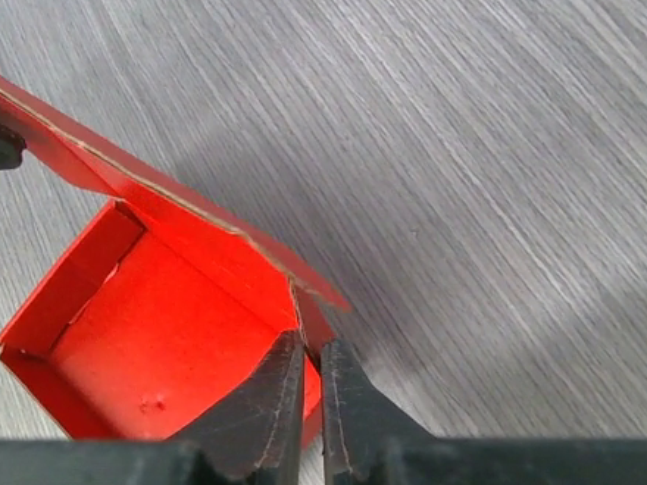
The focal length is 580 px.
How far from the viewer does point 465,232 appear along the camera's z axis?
0.21 metres

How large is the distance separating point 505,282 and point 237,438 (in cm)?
14.8

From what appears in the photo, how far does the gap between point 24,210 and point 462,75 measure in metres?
0.23

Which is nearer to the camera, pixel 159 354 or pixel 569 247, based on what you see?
pixel 569 247

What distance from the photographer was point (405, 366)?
0.21 metres

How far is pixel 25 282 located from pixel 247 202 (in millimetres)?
129

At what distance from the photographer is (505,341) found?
20.0cm

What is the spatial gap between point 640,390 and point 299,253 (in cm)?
13.2

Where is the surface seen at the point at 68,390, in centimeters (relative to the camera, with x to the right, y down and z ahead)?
(-11.2, 6.5, 24.8)

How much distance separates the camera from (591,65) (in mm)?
211

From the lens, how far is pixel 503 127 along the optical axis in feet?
0.71

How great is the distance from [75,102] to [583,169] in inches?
9.69

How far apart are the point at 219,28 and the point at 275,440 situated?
0.24 meters

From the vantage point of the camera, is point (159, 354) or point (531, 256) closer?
point (531, 256)

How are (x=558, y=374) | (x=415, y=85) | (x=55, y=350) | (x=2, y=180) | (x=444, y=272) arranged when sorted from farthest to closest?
1. (x=2, y=180)
2. (x=55, y=350)
3. (x=415, y=85)
4. (x=444, y=272)
5. (x=558, y=374)

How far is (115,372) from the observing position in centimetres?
24.5

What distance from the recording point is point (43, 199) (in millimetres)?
296

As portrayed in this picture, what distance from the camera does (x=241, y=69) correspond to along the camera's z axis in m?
0.27

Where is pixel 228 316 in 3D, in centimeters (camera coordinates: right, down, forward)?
(-3.9, 3.1, 23.5)

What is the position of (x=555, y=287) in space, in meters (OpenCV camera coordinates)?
(0.080, 0.016, 0.198)

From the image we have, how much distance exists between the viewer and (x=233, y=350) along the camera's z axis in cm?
23.1

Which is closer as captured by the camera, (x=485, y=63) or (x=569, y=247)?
(x=569, y=247)

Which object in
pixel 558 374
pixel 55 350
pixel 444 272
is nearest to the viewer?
pixel 558 374
